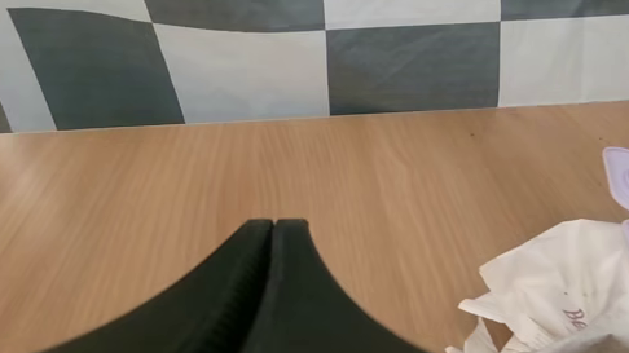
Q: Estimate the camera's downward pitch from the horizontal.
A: About 37°.
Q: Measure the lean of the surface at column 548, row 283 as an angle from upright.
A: About 62°.
